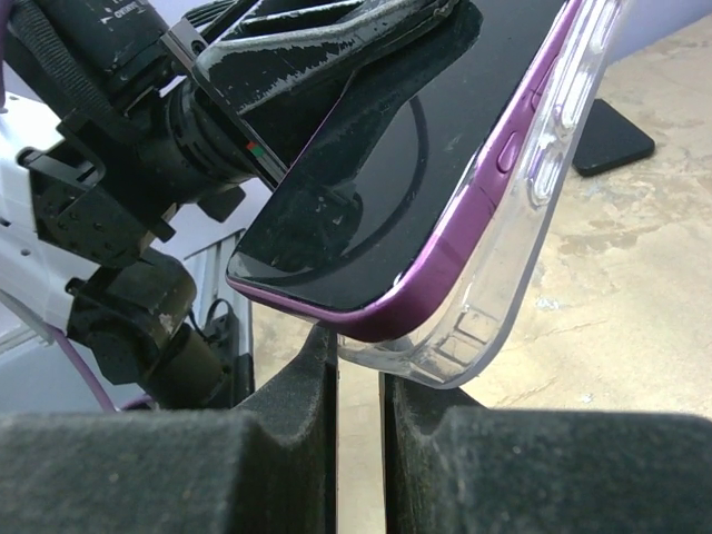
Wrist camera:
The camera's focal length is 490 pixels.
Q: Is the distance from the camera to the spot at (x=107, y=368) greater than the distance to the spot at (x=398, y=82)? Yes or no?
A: Yes.
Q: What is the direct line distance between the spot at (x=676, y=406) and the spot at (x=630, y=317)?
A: Approximately 71 mm.
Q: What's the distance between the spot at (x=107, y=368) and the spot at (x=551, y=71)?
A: Approximately 363 mm.
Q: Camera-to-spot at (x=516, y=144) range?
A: Approximately 86 mm.
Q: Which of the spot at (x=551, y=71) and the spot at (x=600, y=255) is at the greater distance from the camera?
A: The spot at (x=600, y=255).
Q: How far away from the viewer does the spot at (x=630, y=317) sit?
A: Approximately 318 mm.
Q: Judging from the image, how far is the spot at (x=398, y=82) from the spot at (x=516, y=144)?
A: Approximately 39 mm.
